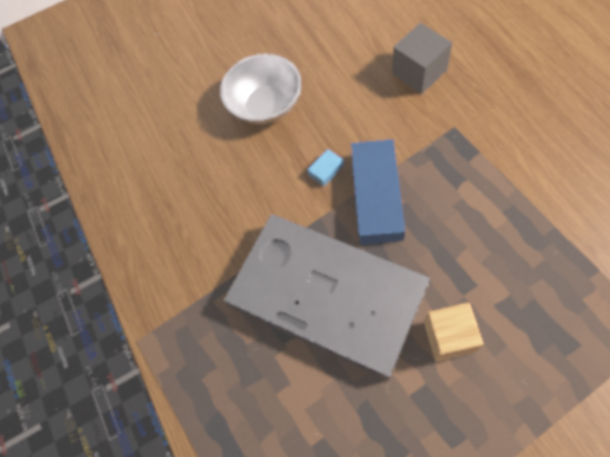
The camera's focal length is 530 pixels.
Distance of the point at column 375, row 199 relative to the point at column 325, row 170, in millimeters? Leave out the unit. 67
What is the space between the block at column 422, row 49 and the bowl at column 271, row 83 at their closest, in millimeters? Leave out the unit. 106
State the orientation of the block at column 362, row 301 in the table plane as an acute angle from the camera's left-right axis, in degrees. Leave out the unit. 26
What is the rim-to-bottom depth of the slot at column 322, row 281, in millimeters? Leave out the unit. 5
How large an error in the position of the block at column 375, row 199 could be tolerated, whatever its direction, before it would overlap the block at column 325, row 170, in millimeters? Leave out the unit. 10
